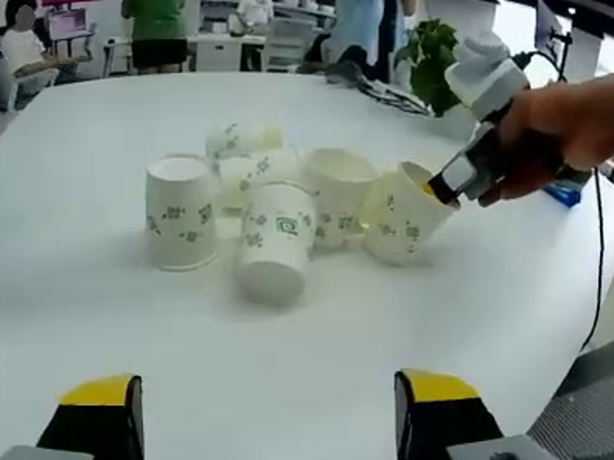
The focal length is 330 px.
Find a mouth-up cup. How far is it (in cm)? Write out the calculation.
Position in the image: (235, 140)
Edge pixels: (207, 146), (280, 131)
Span in the image = √((280 − 207)² + (146 − 131)²) = 75 px
Actual span ≈ 9.7 cm
Distance from the camera = focal length × actual span ÷ span in the image = 330 × 9.7 ÷ 75 = 42.7 cm
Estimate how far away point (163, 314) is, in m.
0.242
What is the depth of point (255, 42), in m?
2.649
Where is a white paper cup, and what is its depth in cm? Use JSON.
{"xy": [342, 198], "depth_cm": 28.9}
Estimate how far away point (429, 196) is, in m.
0.275
